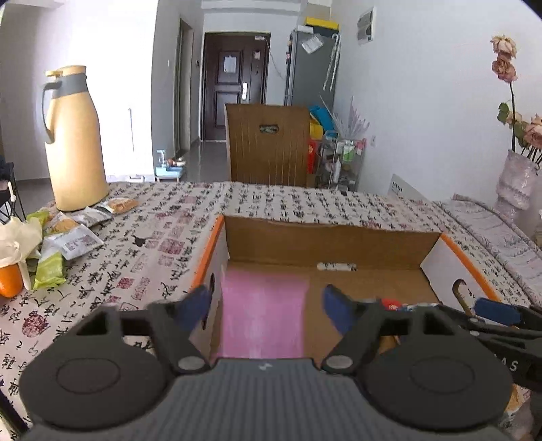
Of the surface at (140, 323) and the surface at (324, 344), the surface at (140, 323) is higher.
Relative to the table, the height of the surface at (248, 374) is 16 centimetres.
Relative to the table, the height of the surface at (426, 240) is 6 centimetres.
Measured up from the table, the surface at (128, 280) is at 0 centimetres.
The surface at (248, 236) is 4 centimetres above the table.
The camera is 22 centimetres above the table.
